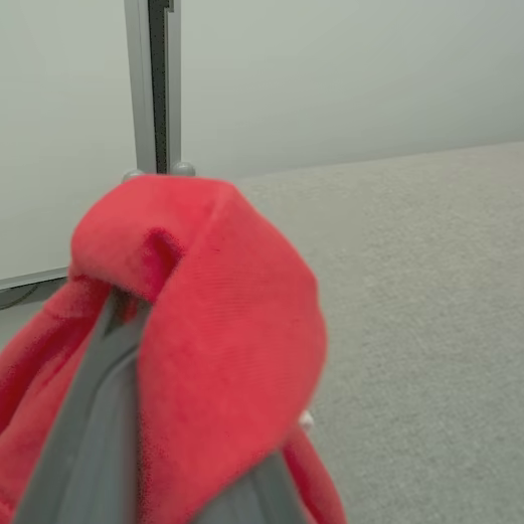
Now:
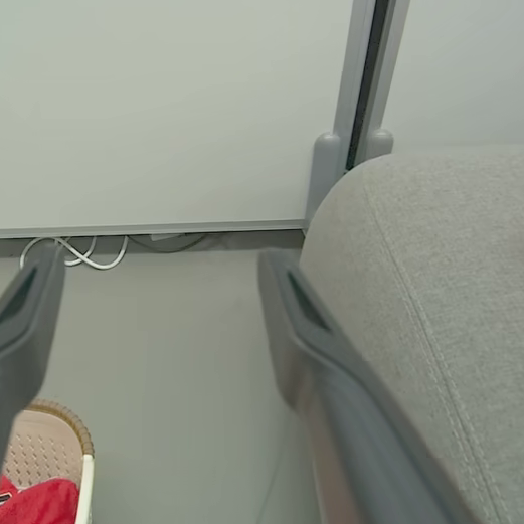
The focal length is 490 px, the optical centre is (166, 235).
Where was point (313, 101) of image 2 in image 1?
[111, 143]
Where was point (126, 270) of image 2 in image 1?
out of view
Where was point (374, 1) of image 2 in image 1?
[148, 45]
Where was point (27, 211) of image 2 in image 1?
out of view
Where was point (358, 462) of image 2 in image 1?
on the gripper
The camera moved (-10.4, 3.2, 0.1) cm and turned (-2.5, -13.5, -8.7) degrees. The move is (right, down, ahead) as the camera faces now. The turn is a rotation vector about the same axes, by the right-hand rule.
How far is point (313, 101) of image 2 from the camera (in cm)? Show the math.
In image 1: (111, 143)
Lens distortion: small
Without the rotation = (111, 143) rotated by (2.5, 13.5, 8.7) degrees = (243, 122)
Parallax in x = 243 - 313 = -70 px
Pixels from centre = 243 - 166 = 77 px
Depth = (focal length × move right - pixels from centre × move ahead) / parallax = (490 × (-10.4) - 77 × 0.1) / (-70) = (-5096 - 7.7) / (-70) = -5103.7 / (-70) = 72.9 cm
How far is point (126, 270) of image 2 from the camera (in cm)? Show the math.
In image 1: out of view, so can't triangulate
Depth by eye ≈ 89.4 cm
